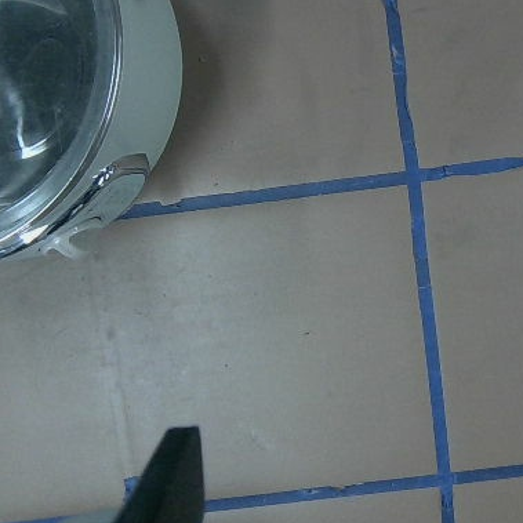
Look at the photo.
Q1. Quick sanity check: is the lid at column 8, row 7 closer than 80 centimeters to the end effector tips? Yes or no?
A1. Yes

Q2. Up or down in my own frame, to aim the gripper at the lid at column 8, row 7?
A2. Up

